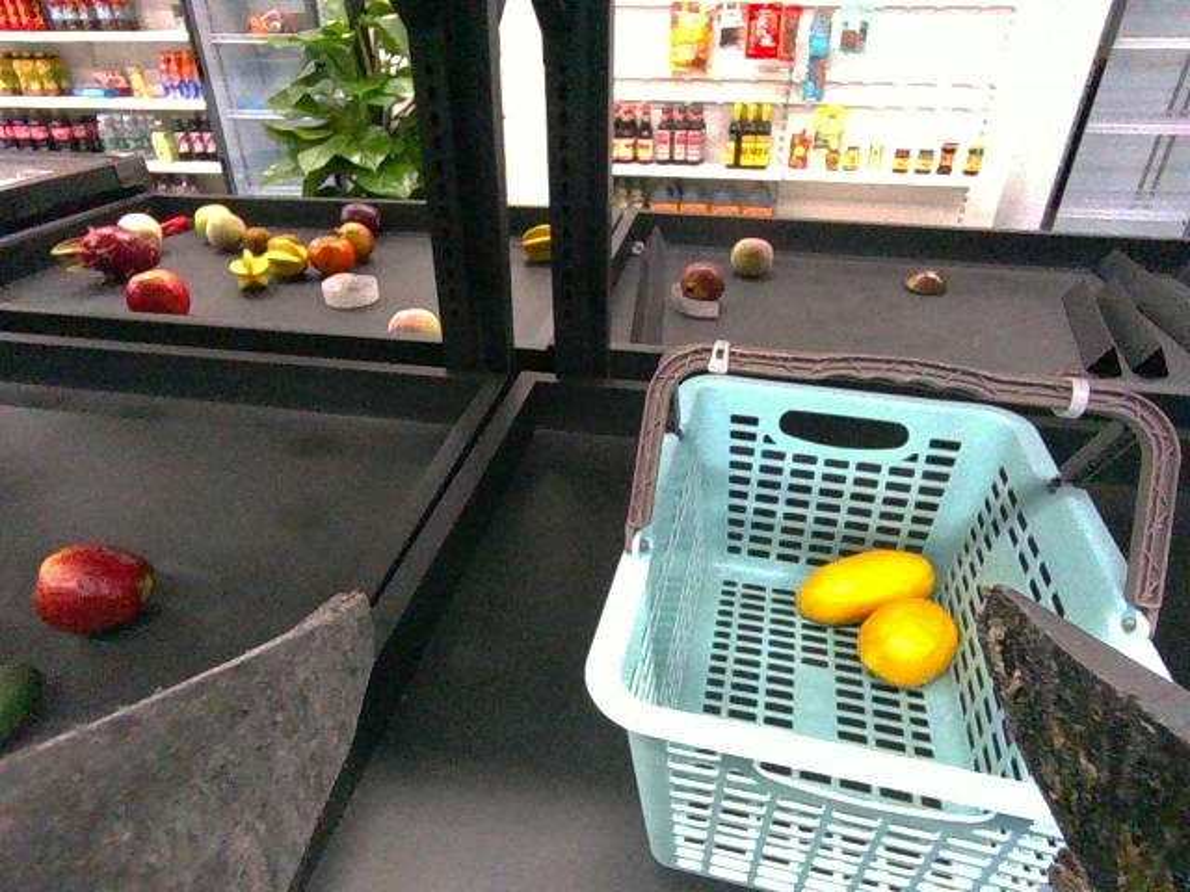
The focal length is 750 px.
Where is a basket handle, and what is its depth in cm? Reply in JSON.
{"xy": [1109, 400], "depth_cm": 39.8}
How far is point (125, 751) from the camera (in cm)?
6.3
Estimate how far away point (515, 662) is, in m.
0.625
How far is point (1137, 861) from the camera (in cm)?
7.4
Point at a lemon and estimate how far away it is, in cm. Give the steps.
Location: (912, 632)
Endpoints: (876, 674), (941, 608)
Apparent span = sqrt((941 - 876)^2 + (674 - 608)^2) = 93 px
Physical span: about 7.5 cm
Distance = focal length * physical span / apparent span = 750 * 7.5 / 93 = 60.5 cm
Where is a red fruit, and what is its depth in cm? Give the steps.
Location: (93, 586)
Endpoints: (84, 632), (102, 545)
Apparent span = sqrt((102 - 84)^2 + (632 - 545)^2) = 89 px
Physical span: about 7.6 cm
Distance = focal length * physical span / apparent span = 750 * 7.6 / 89 = 64.0 cm
